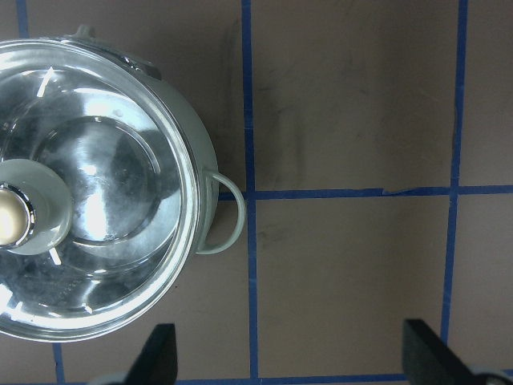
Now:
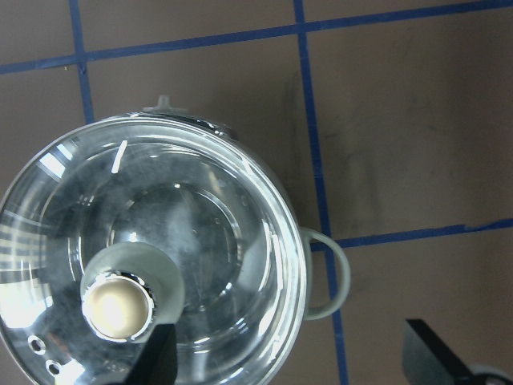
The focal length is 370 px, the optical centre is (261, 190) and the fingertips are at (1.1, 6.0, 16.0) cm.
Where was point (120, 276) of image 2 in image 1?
[7, 188]
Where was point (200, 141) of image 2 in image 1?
[116, 75]
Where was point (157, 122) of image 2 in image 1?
[72, 49]
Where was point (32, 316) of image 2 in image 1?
out of view
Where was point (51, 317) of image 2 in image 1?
out of view
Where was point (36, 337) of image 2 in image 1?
out of view
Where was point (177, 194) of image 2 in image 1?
[102, 129]
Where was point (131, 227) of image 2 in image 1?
[53, 155]
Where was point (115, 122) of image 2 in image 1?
[29, 42]
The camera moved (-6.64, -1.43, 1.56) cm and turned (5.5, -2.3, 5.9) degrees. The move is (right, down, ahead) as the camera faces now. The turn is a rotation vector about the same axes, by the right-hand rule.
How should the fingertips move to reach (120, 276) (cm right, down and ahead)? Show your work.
Same point in image 1: (7, 188)
Lens distortion: small
With the camera's turn undone = (7, 188) rotated by (-5.5, 2.3, -5.9) degrees = (29, 248)
Parallax in x = 29 − 120 = -91 px
Pixels from centre = 29 − 261 = -232 px
Depth = (focal length × move right − pixels from centre × move ahead) / parallax = (370 × (-6.64) − (-232) × 1.56) / (-91) = (-2456.8 − (-361.92)) / (-91) = -2094.88 / (-91) = 23.0 cm
Right of the camera = (x − centre x) × depth / focal length = (120 − 261) × 23.0 / 370 = -8.8 cm
Down from the camera = (y − centre y) × depth / focal length = (276 − 190) × 23.0 / 370 = 5.3 cm
From the fingertips = (right, down, depth) − fingertips = (-8.8, 5.3, 23.0) − (1.1, 6.0, 16.0) = (-9.9, -0.7, 7.0) cm
Would the fingertips close on that exact spot? no
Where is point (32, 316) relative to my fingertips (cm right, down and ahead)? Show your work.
Same point in image 1: out of view, so can't triangulate
Depth by eye ≈ 29.2 cm
Right of the camera = (x − centre x) × depth / focal length = (32 − 261) × 29.2 / 370 = -18.1 cm
Down from the camera = (y − centre y) × depth / focal length = (316 − 190) × 29.2 / 370 = 9.9 cm
From the fingertips = (right, down, depth) − fingertips = (-18.1, 9.9, 29.2) − (1.1, 6.0, 16.0) = (-19.2, 3.9, 13.2) cm
Would the fingertips close on that exact spot? no
